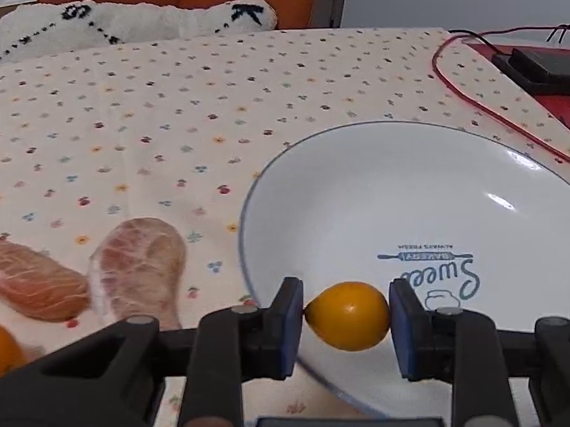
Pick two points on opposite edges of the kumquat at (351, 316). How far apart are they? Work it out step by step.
True size ≈ 2.4 cm
Endpoints: (323, 342), (380, 291)
Size in the image = √((380 − 323)² + (342 − 291)²) = 76 px
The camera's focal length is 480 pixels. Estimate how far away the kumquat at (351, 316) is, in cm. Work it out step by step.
Depth = focal length × true size / size in the image = 480 × 2.4 / 76 = 15.2 cm
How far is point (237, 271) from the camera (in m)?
0.238
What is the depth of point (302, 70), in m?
0.435
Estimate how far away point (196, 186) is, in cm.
28.7
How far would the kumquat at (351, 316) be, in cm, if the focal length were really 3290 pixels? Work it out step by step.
Depth = focal length × true size / size in the image = 3290 × 2.4 / 76 = 103.9 cm
